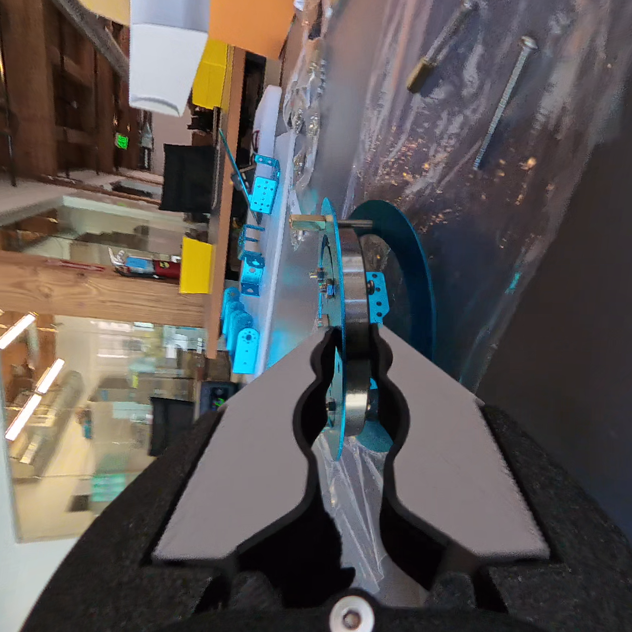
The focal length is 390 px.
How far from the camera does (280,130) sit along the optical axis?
50.1cm

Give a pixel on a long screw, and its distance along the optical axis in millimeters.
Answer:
(504, 100), 131 millimeters

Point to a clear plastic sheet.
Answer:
(448, 150)

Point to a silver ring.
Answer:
[354,303]

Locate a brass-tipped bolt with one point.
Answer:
(440,43)

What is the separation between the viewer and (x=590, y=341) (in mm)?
92

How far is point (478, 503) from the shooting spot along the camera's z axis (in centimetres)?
6.4

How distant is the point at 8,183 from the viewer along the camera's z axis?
5748 millimetres

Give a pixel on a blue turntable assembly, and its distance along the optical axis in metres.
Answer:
(415,282), 0.159 metres

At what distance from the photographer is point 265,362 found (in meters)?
0.478

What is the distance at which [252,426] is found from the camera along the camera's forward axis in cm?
8.7

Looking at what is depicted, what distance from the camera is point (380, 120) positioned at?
229 millimetres

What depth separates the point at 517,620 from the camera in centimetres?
4.4
